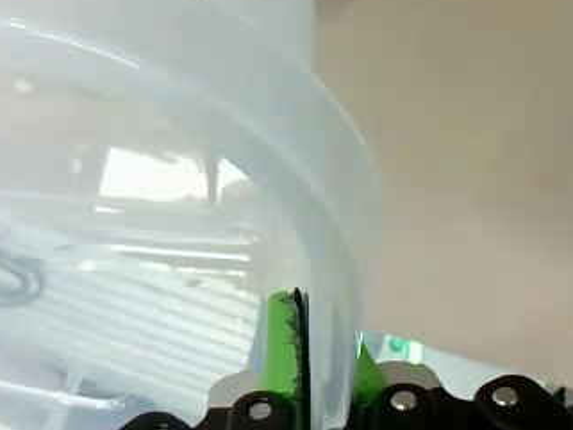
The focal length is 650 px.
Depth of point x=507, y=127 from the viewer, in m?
0.29 metres.
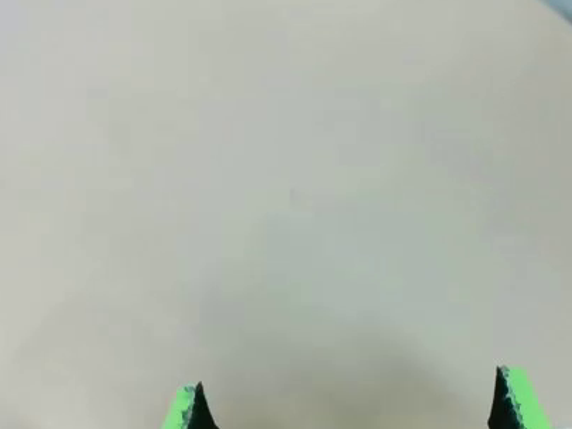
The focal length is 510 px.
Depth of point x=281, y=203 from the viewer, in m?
0.25 metres.
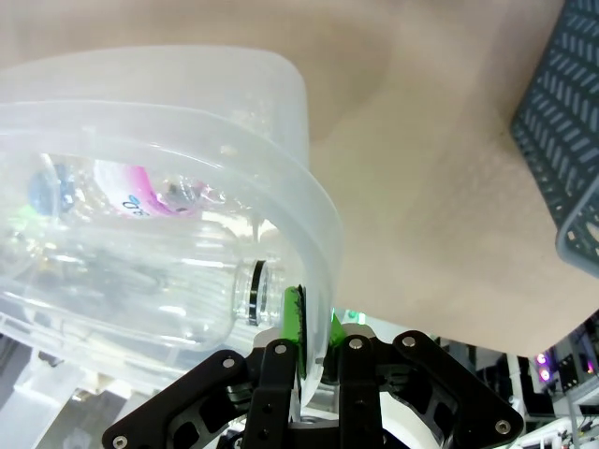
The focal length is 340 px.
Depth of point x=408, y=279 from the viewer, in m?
0.36 metres.
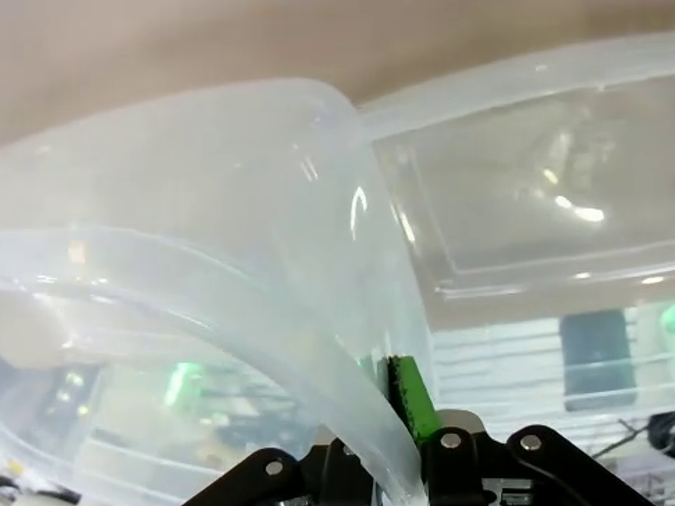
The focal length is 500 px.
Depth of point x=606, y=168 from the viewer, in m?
0.27 metres.
